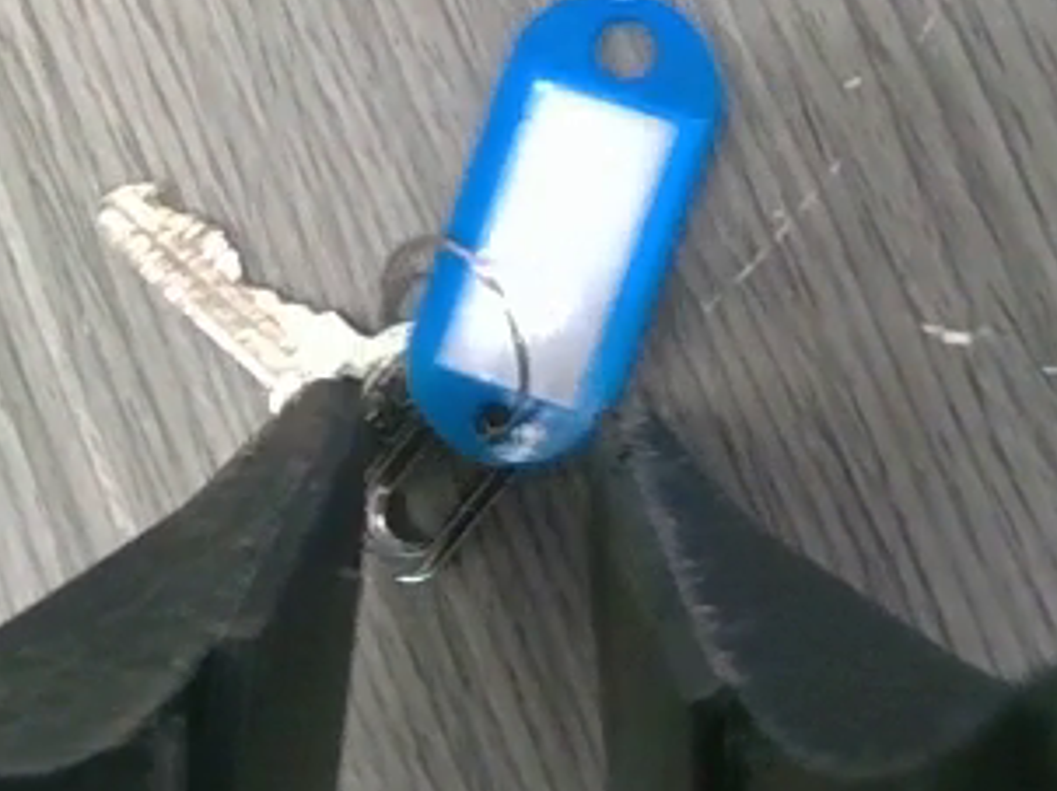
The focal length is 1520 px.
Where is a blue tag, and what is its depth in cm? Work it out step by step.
Pixel: (607, 110)
Endpoints: (458, 190), (666, 265)
Size in the image = √((666 - 458)² + (265 - 190)²) = 221 px
Real size ≈ 2.2 cm
Depth = focal length · real size / size in the image = 1520 · 2.2 / 221 = 15.1 cm
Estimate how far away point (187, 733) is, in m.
0.072
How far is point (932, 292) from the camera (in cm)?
14.6
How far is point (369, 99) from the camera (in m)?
0.157
